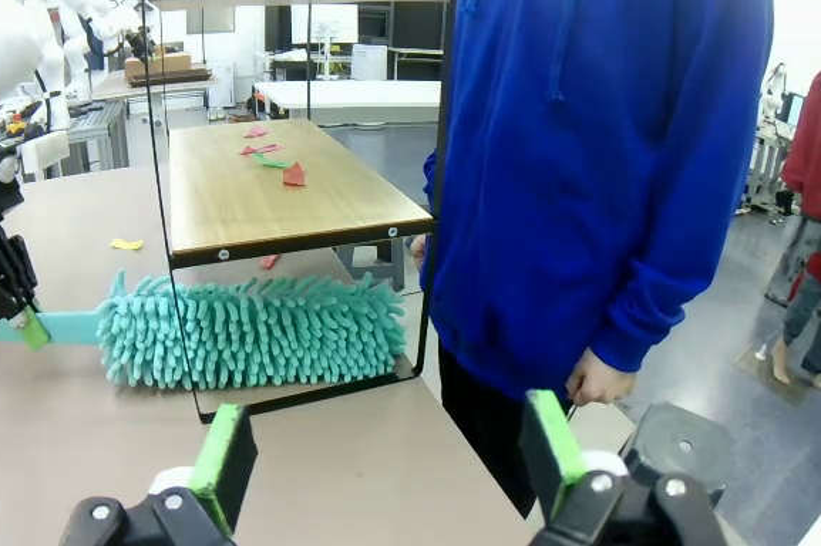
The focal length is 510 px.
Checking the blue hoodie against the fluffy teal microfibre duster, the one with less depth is the blue hoodie.
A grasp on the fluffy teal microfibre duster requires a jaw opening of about 10.0 centimeters.
